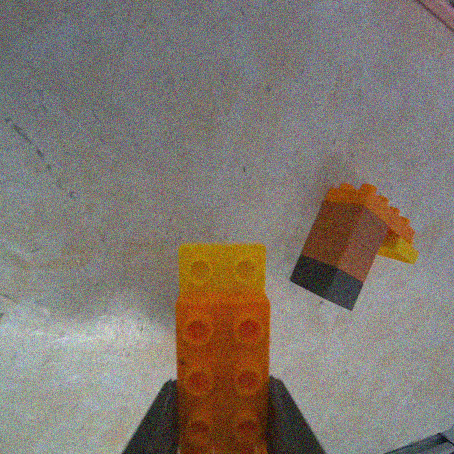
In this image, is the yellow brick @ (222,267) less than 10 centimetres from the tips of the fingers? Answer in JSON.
{"result": true}
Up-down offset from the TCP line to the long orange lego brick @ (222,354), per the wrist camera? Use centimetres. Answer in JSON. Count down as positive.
{"down_cm": -2.4}
